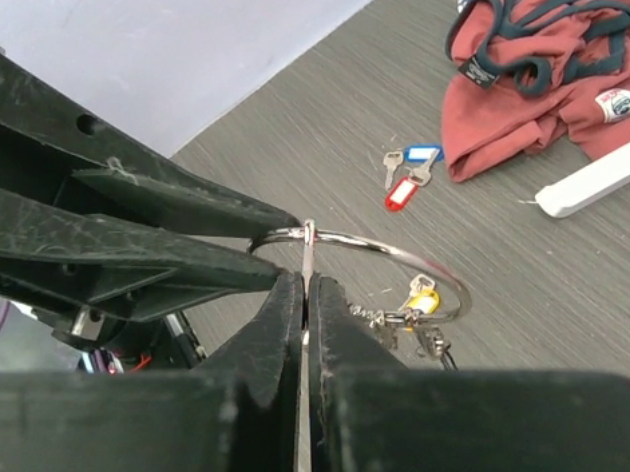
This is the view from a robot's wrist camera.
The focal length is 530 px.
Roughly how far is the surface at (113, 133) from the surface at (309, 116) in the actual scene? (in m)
About 0.563 m apart.
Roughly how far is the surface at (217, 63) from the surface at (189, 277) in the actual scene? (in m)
About 0.676 m apart.
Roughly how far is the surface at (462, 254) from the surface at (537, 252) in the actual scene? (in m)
About 0.071 m apart.
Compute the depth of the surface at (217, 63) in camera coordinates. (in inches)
Roughly 31.4 in from the viewpoint.
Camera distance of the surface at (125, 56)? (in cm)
Close to 72.1 cm.
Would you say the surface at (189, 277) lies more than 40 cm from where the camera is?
No.
